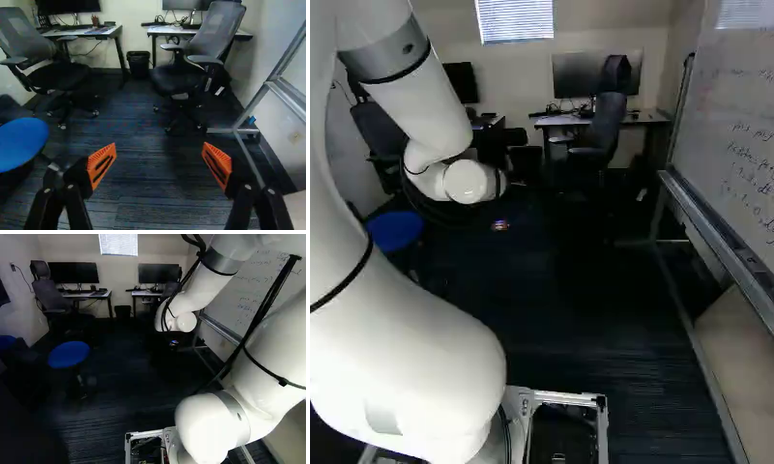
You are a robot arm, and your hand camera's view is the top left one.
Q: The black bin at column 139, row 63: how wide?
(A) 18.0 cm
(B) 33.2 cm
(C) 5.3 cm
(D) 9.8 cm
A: B
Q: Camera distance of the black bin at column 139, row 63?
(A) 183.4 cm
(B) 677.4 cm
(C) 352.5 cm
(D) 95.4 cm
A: A
